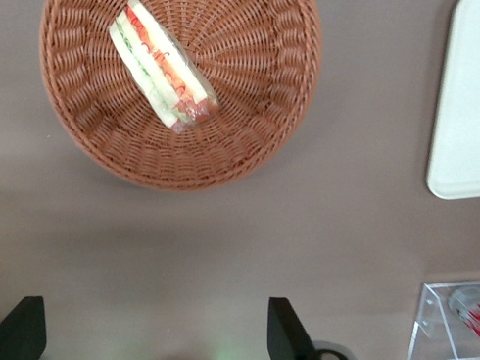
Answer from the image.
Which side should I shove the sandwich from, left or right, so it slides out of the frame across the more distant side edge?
left
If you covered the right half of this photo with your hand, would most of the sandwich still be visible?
yes
